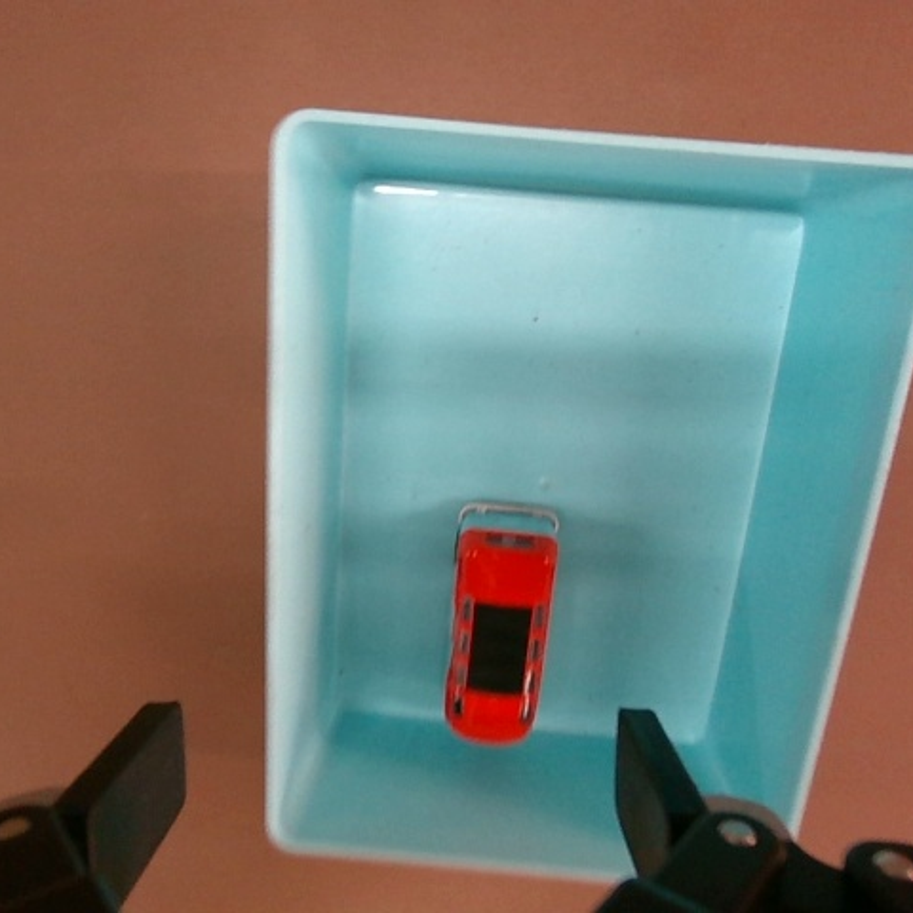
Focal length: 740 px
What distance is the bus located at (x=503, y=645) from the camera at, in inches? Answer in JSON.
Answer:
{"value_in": 14.0}
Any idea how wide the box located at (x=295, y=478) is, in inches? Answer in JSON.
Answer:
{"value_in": 9.5}
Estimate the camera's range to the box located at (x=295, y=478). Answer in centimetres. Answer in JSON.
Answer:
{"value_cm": 31.7}
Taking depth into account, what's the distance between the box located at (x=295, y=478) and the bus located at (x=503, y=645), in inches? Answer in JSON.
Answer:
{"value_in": 5.1}
